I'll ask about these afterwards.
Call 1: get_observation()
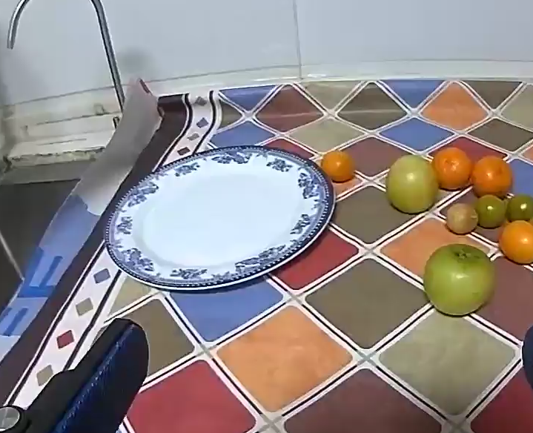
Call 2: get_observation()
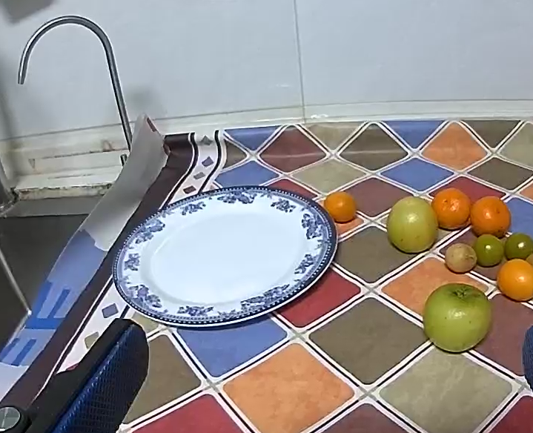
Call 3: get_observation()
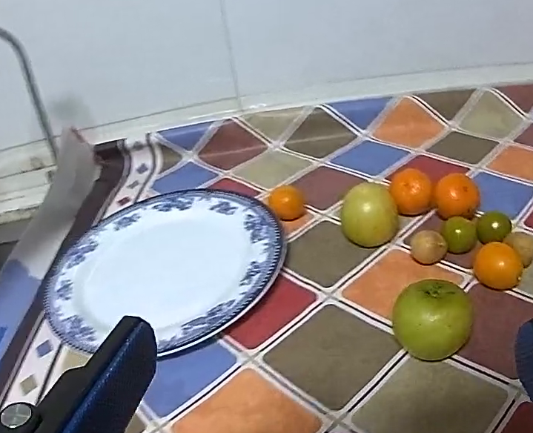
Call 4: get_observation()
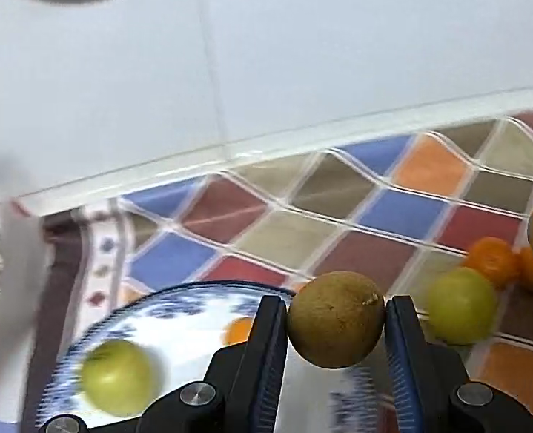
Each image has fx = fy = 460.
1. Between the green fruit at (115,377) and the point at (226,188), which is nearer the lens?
green fruit at (115,377)
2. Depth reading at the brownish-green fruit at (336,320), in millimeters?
114
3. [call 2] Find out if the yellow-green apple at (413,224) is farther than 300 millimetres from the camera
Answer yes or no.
Yes
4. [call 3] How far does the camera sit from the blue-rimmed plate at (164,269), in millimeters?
391
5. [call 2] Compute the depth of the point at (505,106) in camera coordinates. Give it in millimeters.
570
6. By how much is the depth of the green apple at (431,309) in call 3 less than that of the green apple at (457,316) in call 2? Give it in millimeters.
40
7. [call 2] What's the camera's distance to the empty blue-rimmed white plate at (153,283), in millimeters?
419
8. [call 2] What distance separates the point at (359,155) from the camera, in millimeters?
597
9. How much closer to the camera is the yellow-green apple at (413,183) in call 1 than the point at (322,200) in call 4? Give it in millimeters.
65
